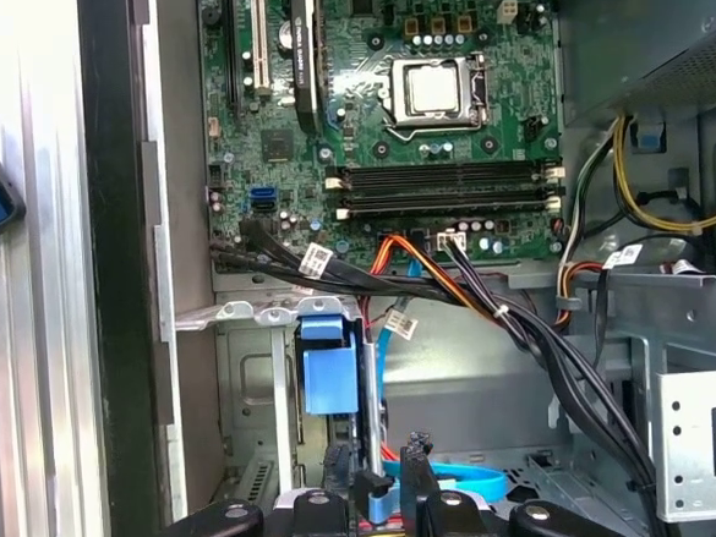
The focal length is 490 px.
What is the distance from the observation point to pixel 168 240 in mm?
182

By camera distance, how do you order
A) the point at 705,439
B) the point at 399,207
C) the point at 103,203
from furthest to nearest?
the point at 399,207, the point at 705,439, the point at 103,203

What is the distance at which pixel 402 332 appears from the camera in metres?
0.30

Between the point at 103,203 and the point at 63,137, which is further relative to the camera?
the point at 63,137

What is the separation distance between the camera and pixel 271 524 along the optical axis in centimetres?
10.5

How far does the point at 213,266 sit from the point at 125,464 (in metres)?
0.17

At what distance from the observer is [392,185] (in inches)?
13.02

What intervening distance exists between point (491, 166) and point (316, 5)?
0.15 metres

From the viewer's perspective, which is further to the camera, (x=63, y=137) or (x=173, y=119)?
(x=63, y=137)

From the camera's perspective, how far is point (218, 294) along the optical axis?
34.1 cm

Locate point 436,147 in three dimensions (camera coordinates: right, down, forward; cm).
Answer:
(5.4, -8.3, 33.5)

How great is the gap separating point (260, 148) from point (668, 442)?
0.930ft

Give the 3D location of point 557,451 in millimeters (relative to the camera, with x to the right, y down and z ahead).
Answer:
(149, 137, 361)

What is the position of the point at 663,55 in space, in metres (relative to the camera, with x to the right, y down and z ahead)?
(0.153, -0.107, 0.245)

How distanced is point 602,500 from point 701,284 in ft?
0.53

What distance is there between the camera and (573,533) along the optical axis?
0.10 m

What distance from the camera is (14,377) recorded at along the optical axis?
1.125 ft

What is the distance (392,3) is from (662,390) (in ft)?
0.96

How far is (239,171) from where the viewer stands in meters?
0.33

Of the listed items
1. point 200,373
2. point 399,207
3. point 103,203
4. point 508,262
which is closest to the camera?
point 103,203

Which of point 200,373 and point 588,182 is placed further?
point 588,182

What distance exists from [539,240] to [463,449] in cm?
16.3

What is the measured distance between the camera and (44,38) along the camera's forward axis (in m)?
0.34
